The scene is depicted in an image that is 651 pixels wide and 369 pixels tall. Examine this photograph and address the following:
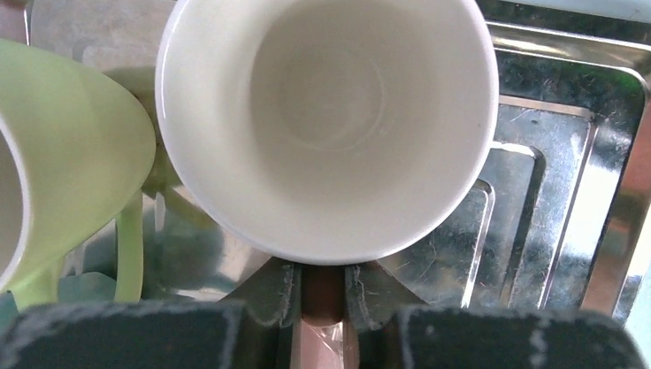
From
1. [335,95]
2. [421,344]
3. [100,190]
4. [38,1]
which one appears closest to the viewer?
[421,344]

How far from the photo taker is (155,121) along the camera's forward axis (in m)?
0.197

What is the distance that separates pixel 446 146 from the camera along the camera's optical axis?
10.6 centimetres

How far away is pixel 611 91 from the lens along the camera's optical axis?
18.7 centimetres

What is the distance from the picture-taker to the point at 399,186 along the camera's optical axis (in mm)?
115

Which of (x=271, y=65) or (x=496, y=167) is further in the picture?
(x=496, y=167)

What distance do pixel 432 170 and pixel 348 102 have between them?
2.25 inches

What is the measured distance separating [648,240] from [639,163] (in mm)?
42

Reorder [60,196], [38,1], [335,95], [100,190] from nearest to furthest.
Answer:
[60,196] < [100,190] < [335,95] < [38,1]

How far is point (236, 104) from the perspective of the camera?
123mm

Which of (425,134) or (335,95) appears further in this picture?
(335,95)

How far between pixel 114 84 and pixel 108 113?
28mm

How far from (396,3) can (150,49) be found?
135 mm

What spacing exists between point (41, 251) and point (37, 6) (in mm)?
139

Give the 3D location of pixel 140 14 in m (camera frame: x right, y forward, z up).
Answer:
(-0.090, 0.185, 0.082)

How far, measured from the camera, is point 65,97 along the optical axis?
0.120 m

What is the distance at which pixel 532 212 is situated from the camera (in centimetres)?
20.3

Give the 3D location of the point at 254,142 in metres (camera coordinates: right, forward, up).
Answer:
(-0.024, 0.131, 0.014)

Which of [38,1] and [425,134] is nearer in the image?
[425,134]

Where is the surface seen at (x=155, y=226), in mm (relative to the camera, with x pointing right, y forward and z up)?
(-93, 209, -23)

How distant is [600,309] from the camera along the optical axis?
0.694 feet

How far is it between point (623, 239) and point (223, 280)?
221 mm

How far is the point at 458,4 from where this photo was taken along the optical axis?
90mm
